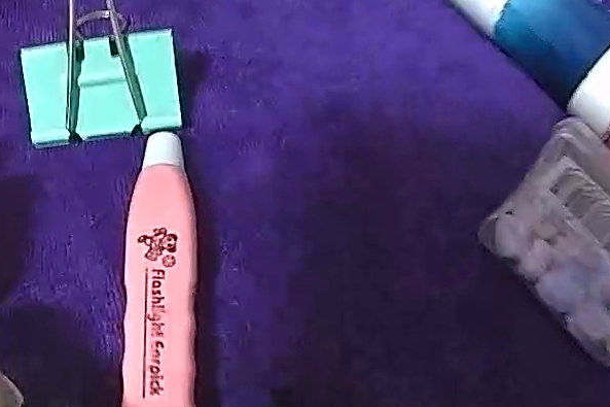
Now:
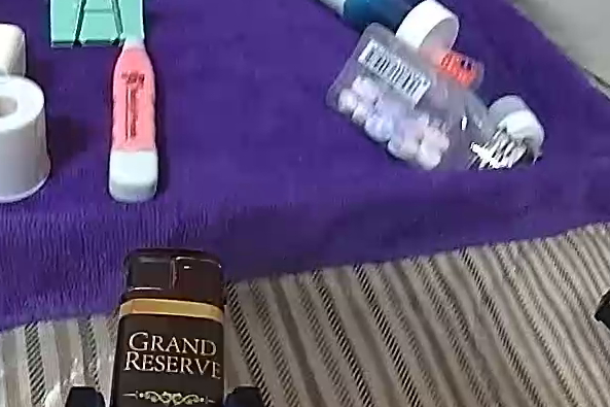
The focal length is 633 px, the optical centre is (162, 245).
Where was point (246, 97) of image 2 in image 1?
[351, 237]
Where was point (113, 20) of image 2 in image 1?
[128, 95]
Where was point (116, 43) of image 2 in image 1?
[137, 140]
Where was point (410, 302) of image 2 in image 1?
out of view
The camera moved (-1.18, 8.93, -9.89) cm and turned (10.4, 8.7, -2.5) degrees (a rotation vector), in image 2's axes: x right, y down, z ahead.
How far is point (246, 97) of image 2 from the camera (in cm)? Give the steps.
In image 1: (351, 237)
Lens distortion: small
Without the rotation = (351, 237) rotated by (-10.4, -8.7, 2.5) degrees = (250, 358)
Disparity in y = 358 - 97 = 261 px
Pixels from centre = 358 - 245 = 113 px
Depth = (focal length * move down - pixels from centre * move ahead) / disparity = (633 * 8.93 - 113 * (-9.89)) / 261 = (5652.69 - (-1117.57)) / 261 = 6770.26 / 261 = 25.9 cm
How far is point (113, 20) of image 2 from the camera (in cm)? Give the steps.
In image 1: (128, 95)
Lens distortion: too large to triangulate
Depth ~ 26.6 cm
